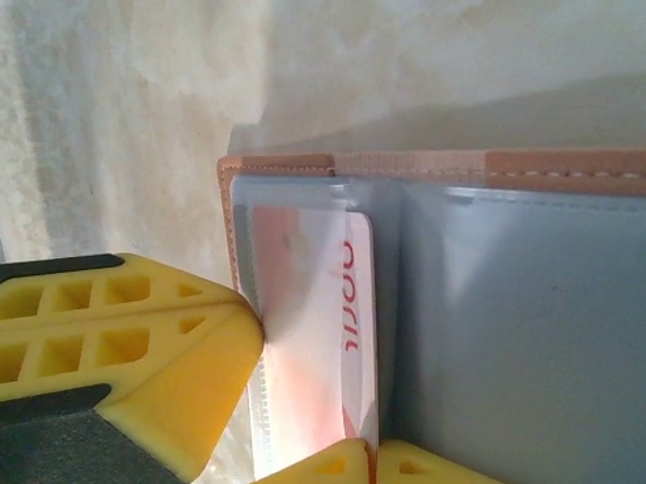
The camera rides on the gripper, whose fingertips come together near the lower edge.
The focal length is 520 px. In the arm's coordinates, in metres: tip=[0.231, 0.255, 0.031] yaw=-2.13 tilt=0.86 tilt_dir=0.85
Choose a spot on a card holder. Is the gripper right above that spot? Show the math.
Card holder: at (587, 345)
Where the gripper would land: (430, 432)
Error right in the image ≈ 0.029 m
Error up in the image ≈ 0.030 m
Image right, in the arm's axes = (cos(yaw), sin(yaw)) = (cos(-2.13), sin(-2.13)) = (-0.531, -0.848)
Image up, in the arm's axes = (-sin(yaw), cos(yaw)) = (0.848, -0.531)
Move = error right × image right + error up × image up = 0.029 × (-0.531, -0.848) + 0.030 × (0.848, -0.531) = (0.010, -0.041) m
Goal = tip + move = (0.231, 0.255) + (0.010, -0.041) = (0.241, 0.214) m
Length of the move = √(0.010² + (-0.041)²) = 0.042 m
Lined up (within 0.02 m)? 0.042 ≥ 0.02, so no
